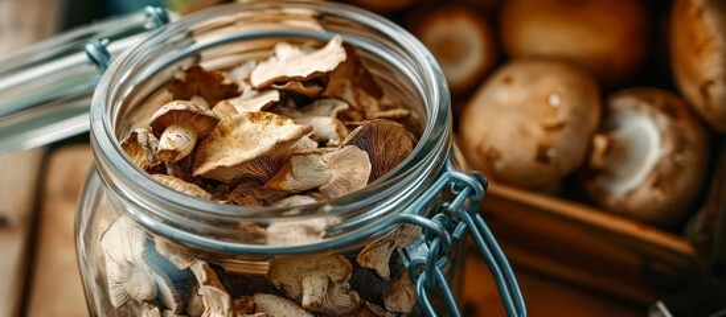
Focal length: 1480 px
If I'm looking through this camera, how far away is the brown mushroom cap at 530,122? 52.8 cm.
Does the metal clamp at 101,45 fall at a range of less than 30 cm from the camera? No.
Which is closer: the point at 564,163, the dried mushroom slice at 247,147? The dried mushroom slice at 247,147.
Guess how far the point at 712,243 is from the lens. 49.9 cm.
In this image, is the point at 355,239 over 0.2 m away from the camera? Yes.
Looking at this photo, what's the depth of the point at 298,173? 38.8 cm.
